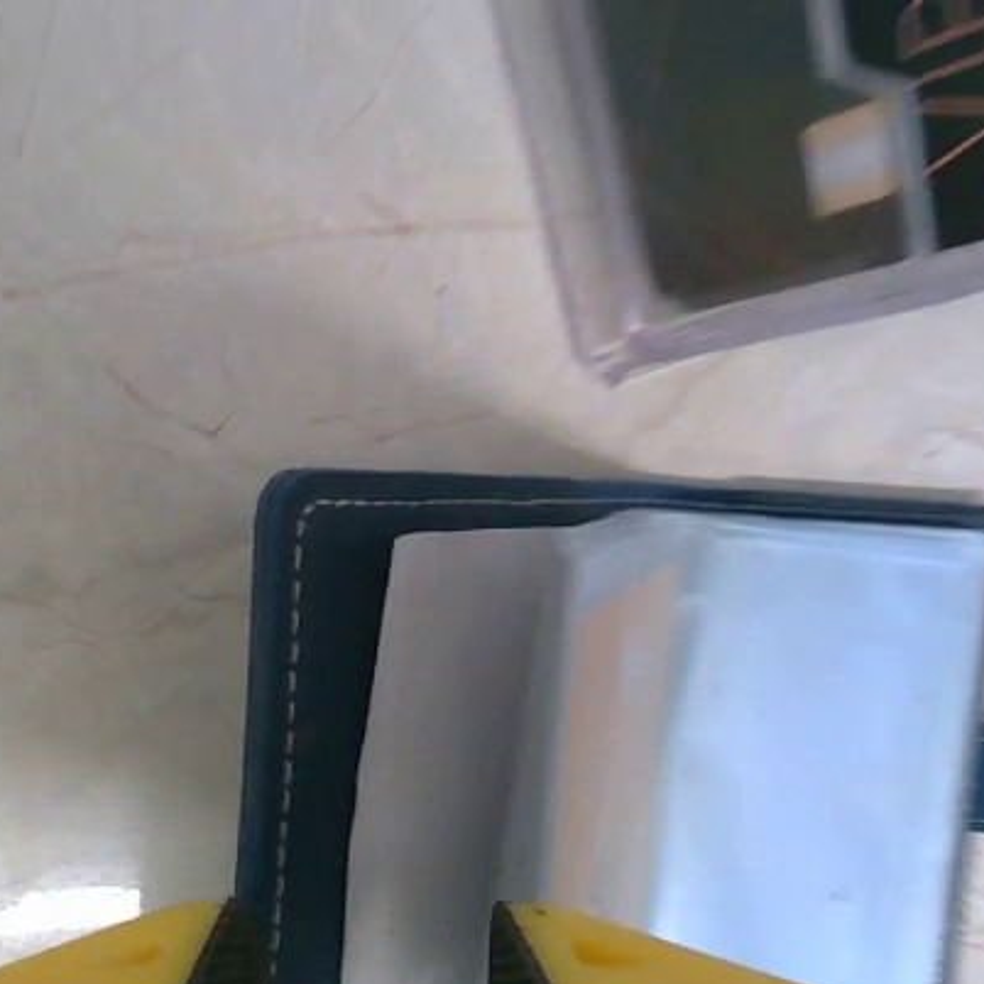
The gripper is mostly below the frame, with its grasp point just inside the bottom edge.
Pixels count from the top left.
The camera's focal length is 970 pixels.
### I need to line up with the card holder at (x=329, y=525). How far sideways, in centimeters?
0.4cm left or so.

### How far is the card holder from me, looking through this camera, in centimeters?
It's about 11.5cm away.

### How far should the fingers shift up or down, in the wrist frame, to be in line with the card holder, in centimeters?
Move 2.9cm up.

